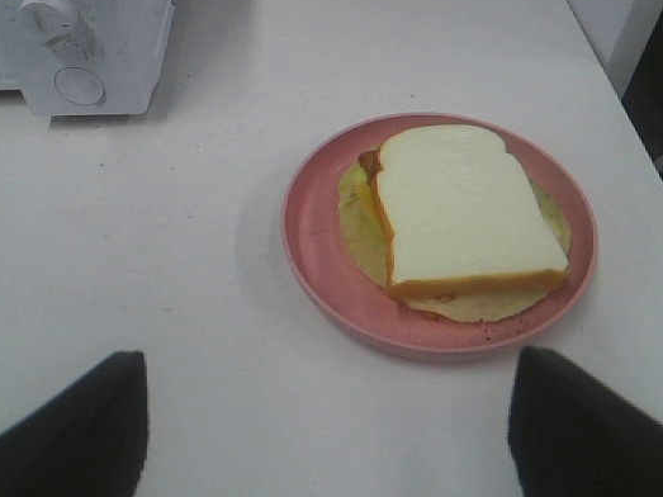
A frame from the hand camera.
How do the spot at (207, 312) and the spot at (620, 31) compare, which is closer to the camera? the spot at (207, 312)
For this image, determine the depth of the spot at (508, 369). 39.3 cm
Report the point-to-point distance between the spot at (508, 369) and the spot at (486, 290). 5.0 cm
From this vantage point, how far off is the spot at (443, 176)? 41.8 cm
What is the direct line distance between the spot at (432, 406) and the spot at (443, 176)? 14.7 cm
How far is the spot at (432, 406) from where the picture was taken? 37.7 cm
